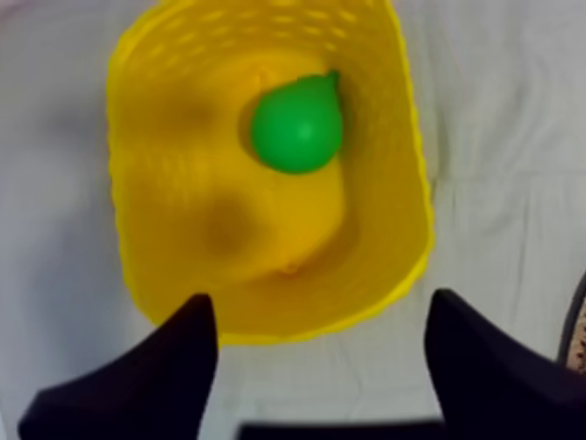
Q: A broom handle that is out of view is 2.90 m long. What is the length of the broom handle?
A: The broom handle is 2.90 m long.
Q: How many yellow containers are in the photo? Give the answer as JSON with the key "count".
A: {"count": 1}
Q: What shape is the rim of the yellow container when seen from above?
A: A square with rounded corners
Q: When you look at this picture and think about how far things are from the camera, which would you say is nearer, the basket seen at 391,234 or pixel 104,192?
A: the basket seen at 391,234
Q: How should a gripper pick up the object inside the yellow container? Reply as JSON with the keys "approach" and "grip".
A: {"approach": "come down from above, clear of the container's walls", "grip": "close gently on both sides of the object"}
